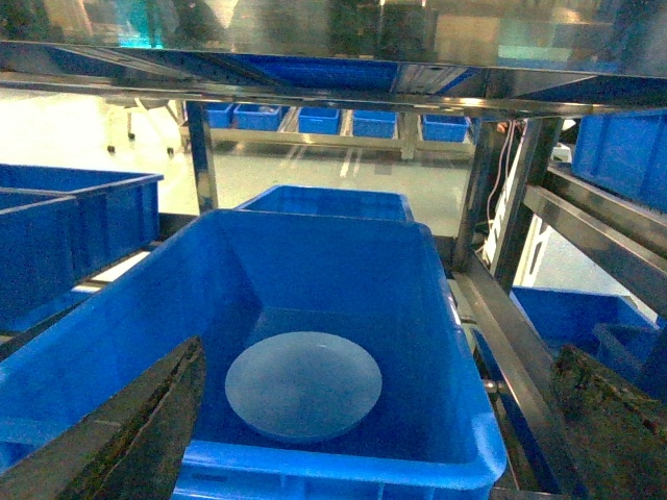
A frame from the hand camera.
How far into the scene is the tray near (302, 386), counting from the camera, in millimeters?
518 mm
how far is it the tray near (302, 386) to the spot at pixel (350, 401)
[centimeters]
6.6 cm
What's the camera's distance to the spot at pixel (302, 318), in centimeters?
67.1 cm
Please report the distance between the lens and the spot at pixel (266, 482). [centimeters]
23.3 cm
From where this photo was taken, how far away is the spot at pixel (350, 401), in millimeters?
490 mm
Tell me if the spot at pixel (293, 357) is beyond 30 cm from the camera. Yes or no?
Yes
